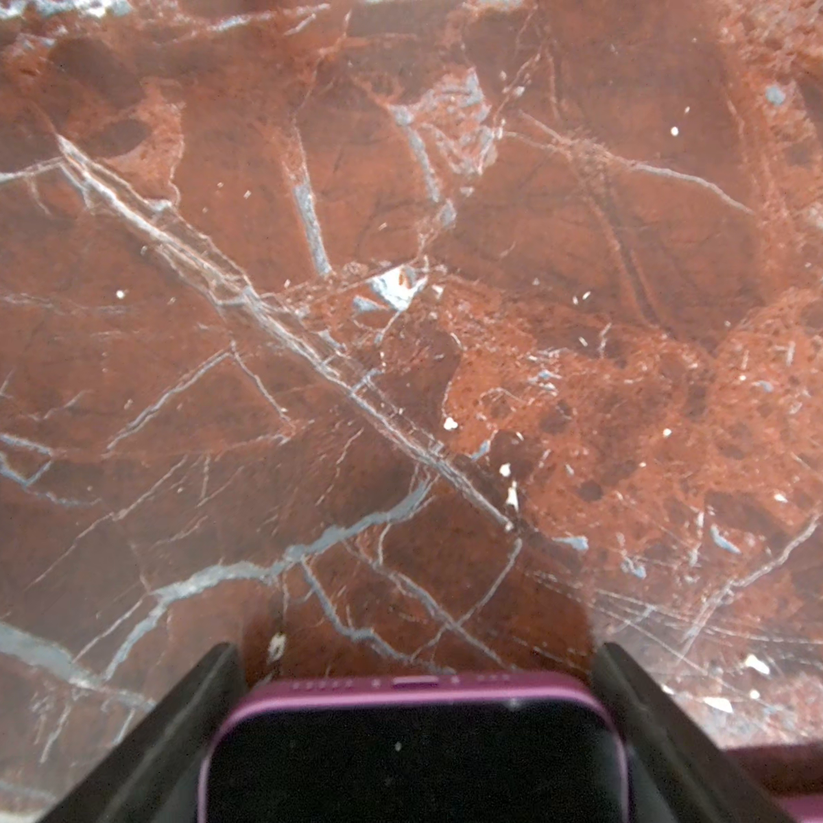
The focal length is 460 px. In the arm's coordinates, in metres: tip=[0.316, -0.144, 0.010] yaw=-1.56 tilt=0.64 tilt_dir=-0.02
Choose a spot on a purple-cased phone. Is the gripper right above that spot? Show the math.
Purple-cased phone: pixel (414, 762)
Where the gripper would land: (417, 669)
Offset right in the picture ≈ -0.001 m
Offset up in the picture ≈ -0.007 m
Picture right, in the arm's axes = (cos(yaw), sin(yaw)) = (cos(-1.56), sin(-1.56)) = (0.011, -1.000)
Picture up, in the arm's axes = (-sin(yaw), cos(yaw)) = (1.000, 0.011)
Move = offset right × picture right + offset up × picture up = -0.001 × (0.011, -1.000) + (-0.007) × (1.000, 0.011) = (-0.007, 0.001) m
Target = tip + move = (0.316, -0.144) + (-0.007, 0.001) = (0.309, -0.143) m
Length of the move = √((-0.007)² + 0.001²) = 0.007 m
Lined up (within 0.02 m)? 0.007 < 0.02, so yes
